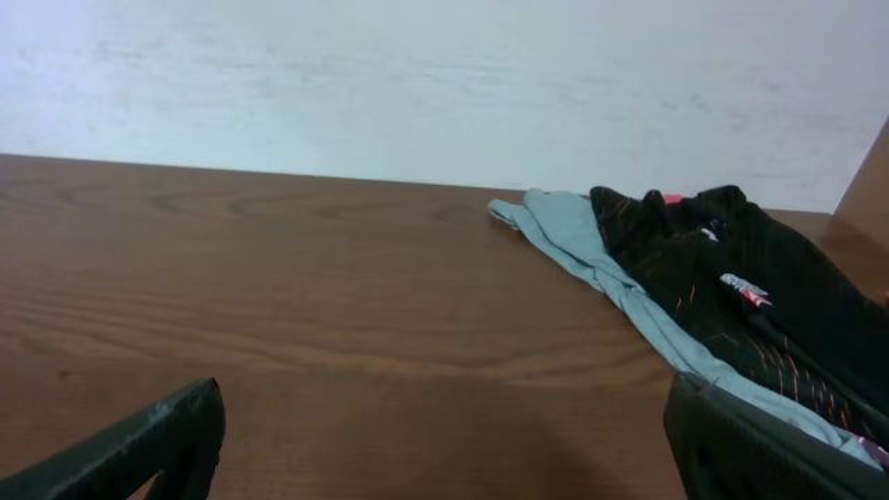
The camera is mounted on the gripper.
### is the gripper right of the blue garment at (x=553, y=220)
no

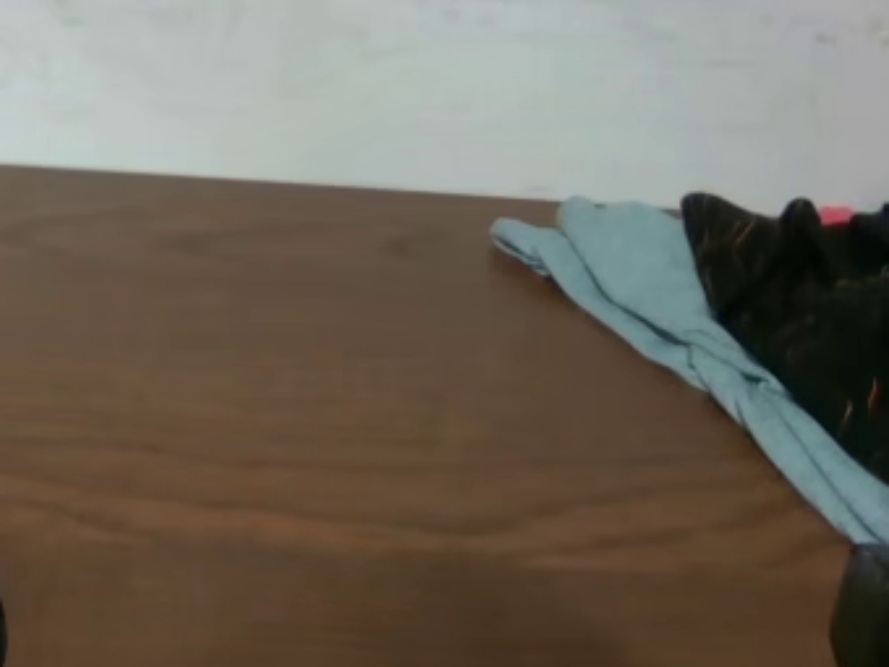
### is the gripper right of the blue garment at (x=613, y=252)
no

